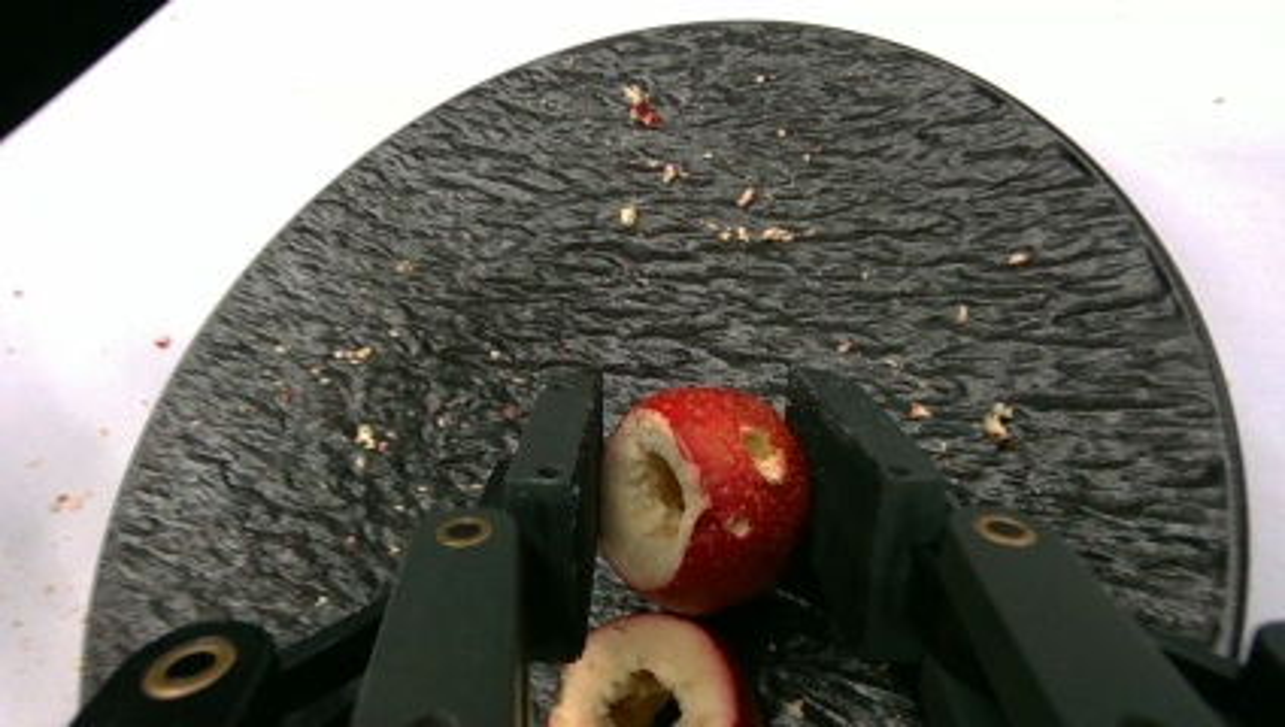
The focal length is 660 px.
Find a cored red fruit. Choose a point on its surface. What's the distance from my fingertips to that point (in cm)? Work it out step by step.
Where the fingertips would meet: pixel (693, 401), depth: about 11.2 cm
Cored red fruit: pixel (704, 492), depth: about 7.6 cm
Forward = object depth - fingertip depth = 7.6 - 11.2 = -3.6 cm
Right of the fingertips: about -0.1 cm
Down from the fingertips: about 0.9 cm
Distance = sqrt(forward^2 + right^2 + down^2) = sqrt((-3.6)^2 + (-0.1)^2 + 0.9^2) = 3.7 cm
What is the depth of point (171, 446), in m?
0.155
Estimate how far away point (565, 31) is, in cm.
22.5
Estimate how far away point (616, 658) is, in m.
0.093
